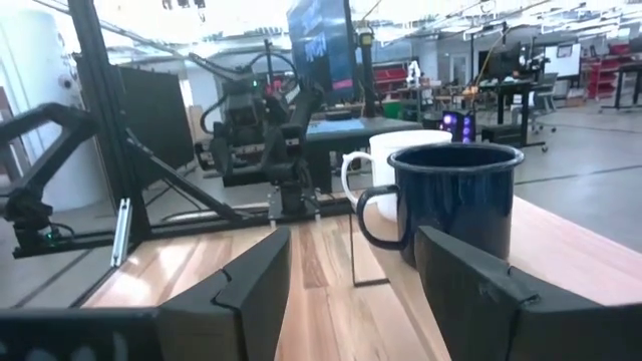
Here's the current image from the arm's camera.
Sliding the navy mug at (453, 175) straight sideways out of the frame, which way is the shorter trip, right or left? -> Right
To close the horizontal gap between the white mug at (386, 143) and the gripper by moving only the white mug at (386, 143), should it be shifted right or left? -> Left
